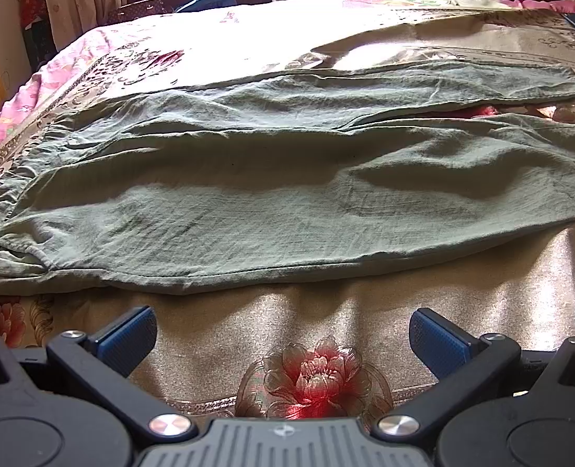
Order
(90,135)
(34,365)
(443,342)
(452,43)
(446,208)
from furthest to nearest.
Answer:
1. (452,43)
2. (90,135)
3. (446,208)
4. (443,342)
5. (34,365)

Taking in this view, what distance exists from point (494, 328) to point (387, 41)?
1.755 feet

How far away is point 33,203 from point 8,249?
6.1 cm

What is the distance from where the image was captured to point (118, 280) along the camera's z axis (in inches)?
9.04

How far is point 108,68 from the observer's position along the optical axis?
720 mm

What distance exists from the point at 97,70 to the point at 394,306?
31.72 inches

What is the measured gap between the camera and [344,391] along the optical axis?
0.189 m

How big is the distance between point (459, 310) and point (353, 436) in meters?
0.179

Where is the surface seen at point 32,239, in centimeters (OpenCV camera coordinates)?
(-21.5, 0.7, 27.7)

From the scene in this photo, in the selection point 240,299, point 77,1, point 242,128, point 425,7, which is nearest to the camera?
point 240,299

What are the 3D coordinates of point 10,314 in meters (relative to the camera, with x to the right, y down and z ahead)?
(-0.211, 0.065, 0.238)

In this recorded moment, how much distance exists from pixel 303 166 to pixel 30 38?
2.454 metres

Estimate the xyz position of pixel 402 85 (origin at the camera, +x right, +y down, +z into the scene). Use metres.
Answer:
(0.140, -0.179, 0.433)

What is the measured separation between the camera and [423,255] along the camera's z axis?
235 millimetres

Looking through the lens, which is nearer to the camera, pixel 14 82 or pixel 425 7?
pixel 425 7

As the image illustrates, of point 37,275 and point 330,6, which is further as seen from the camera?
point 330,6

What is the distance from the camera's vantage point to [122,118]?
0.462 m

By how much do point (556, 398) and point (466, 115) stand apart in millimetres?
368

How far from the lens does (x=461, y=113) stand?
36.7cm

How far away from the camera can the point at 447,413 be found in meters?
0.065

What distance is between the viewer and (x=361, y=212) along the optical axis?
28.0 centimetres

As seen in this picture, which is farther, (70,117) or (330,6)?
(330,6)

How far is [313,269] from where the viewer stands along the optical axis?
23.5 centimetres
